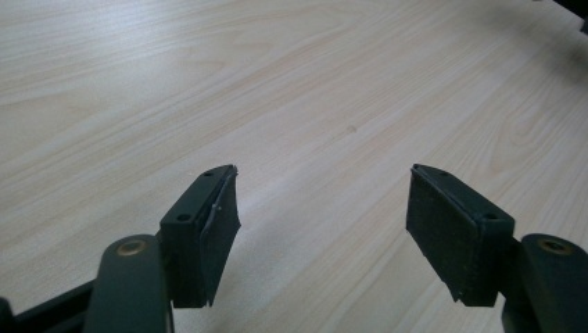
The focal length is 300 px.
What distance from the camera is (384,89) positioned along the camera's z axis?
221mm

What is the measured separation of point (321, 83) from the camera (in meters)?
0.21

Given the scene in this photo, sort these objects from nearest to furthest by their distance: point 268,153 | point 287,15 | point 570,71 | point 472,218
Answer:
point 472,218
point 268,153
point 287,15
point 570,71

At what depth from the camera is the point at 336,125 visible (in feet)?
0.63

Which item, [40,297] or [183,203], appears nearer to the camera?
[183,203]

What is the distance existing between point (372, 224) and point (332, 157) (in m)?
0.04

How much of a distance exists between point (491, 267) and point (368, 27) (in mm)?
240

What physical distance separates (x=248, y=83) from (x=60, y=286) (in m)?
0.14

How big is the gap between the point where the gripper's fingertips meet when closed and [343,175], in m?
0.06

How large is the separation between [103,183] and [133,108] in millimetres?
47

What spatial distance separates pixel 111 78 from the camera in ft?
0.57

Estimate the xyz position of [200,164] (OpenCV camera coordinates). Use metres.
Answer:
(-0.049, -0.001, 0.158)

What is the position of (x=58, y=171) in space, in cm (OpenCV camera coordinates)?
(-11.0, 0.2, 14.0)

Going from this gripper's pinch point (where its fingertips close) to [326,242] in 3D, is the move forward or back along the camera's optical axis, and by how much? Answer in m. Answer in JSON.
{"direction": "forward", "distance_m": 0.037}

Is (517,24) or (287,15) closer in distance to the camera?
(287,15)

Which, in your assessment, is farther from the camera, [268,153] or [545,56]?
[545,56]

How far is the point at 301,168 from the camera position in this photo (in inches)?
6.70

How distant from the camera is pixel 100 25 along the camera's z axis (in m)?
0.19

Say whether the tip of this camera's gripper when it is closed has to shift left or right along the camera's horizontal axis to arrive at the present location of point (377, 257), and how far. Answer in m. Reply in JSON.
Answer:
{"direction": "right", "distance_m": 0.033}

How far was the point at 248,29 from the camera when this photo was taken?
0.22 meters

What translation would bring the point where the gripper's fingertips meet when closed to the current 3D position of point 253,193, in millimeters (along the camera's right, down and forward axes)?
(-31, 6, 42)

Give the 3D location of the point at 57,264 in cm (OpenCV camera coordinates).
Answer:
(-9.6, 4.0, 12.1)

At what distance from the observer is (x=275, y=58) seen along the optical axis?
21.2cm

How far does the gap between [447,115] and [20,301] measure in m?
0.26

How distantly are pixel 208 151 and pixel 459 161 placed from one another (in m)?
0.16

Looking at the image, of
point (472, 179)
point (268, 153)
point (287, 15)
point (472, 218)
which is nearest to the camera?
point (472, 218)

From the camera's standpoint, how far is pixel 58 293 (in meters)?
0.12
